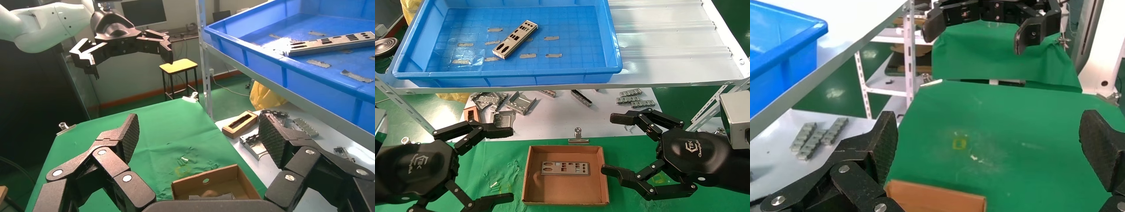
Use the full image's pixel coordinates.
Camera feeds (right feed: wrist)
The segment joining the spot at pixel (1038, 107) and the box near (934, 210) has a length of 429 millimetres.
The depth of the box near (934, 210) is 526 millimetres.
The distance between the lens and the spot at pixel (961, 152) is 648 millimetres.
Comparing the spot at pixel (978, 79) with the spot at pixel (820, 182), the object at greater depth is the spot at pixel (978, 79).
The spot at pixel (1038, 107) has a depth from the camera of 785 millimetres.
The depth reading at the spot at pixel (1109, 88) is 1769 millimetres.
